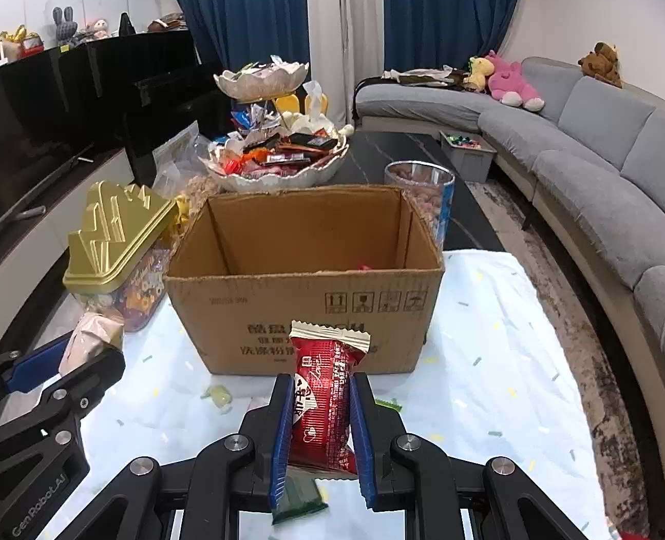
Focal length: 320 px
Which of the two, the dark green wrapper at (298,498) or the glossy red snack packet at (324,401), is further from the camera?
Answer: the dark green wrapper
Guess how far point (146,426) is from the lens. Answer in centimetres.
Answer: about 27.5 centimetres
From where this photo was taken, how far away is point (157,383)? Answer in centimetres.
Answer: about 31.9 centimetres
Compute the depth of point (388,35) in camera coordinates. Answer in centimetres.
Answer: about 199.5 centimetres
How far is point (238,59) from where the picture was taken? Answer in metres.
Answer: about 2.074 metres
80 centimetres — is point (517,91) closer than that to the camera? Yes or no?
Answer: no
